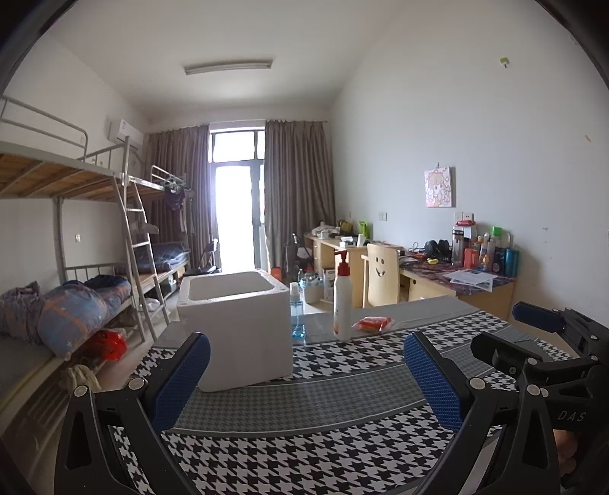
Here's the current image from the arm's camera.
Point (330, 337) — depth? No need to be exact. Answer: 0.5 metres
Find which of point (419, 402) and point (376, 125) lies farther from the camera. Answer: point (376, 125)
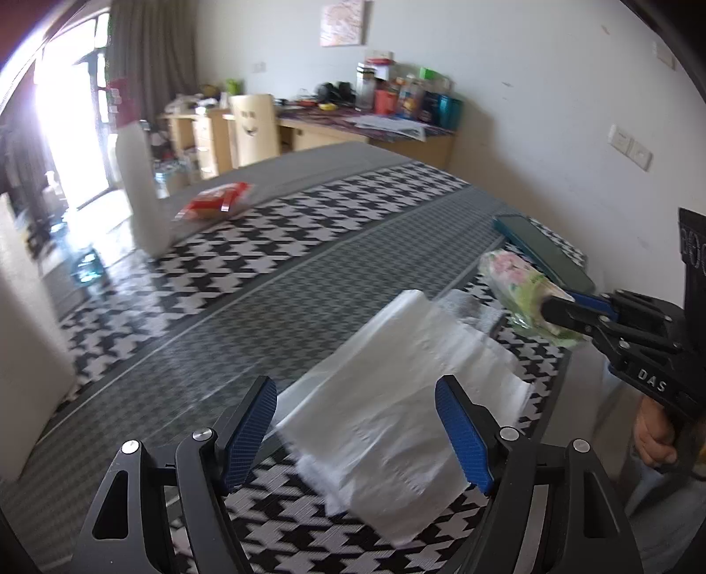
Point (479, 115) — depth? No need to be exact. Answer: 0.8 metres
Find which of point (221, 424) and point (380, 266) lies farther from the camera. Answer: point (380, 266)
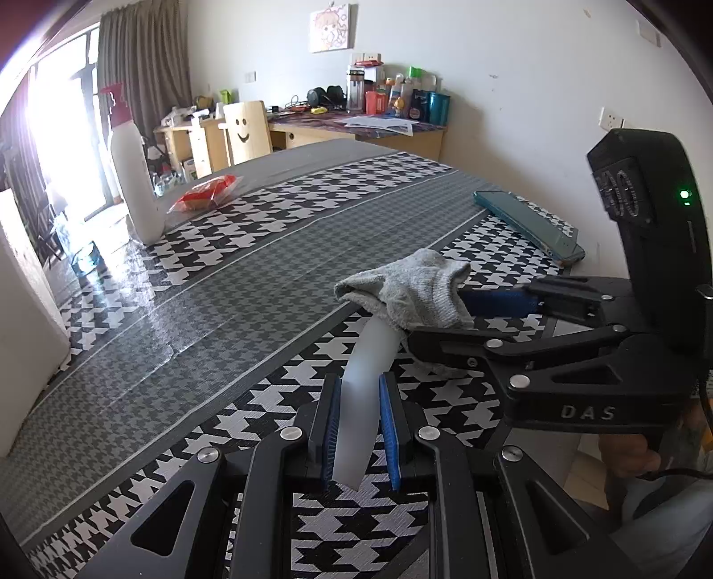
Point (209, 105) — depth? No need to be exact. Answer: 1.9 metres
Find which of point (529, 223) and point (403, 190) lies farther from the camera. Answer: point (403, 190)
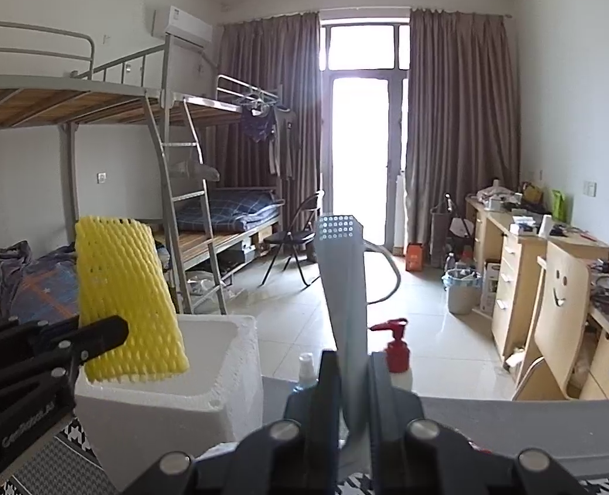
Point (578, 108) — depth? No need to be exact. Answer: 1.7 metres
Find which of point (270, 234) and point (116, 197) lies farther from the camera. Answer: point (270, 234)
